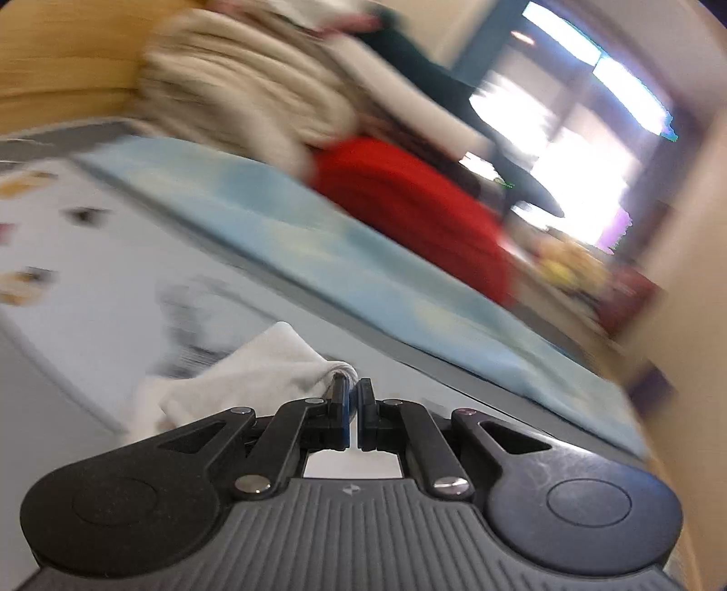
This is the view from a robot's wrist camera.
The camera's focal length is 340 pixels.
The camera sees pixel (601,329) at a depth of 4 ft.
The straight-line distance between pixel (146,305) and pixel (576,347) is 5 ft.
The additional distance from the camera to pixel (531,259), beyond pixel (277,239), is 3 ft.
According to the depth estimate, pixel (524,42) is 5 ft from the camera.
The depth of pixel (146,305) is 1 ft.
